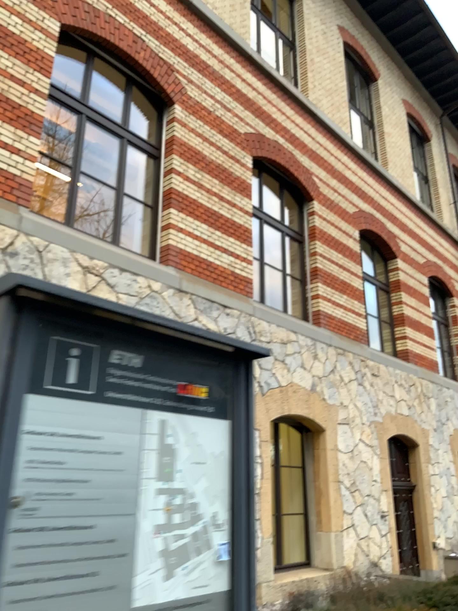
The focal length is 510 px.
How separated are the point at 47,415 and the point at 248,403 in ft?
2.79

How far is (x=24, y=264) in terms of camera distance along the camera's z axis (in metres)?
4.56

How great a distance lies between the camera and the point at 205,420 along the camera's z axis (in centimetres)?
193

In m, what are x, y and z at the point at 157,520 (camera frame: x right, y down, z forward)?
(-0.23, 0.72, 1.66)

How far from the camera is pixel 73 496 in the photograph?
57.8 inches

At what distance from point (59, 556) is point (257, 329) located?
1.17 meters

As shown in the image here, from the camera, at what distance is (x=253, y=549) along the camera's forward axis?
188 centimetres

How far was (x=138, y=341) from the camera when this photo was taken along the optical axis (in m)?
1.78

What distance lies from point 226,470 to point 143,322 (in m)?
0.67

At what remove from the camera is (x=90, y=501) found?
150cm

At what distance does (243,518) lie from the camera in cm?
190

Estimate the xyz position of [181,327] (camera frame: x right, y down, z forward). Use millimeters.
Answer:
(-167, 100, 1830)

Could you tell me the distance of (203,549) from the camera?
1.77m

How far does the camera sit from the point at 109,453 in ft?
5.21

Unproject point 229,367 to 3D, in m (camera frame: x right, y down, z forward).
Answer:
(0.00, 0.28, 2.08)
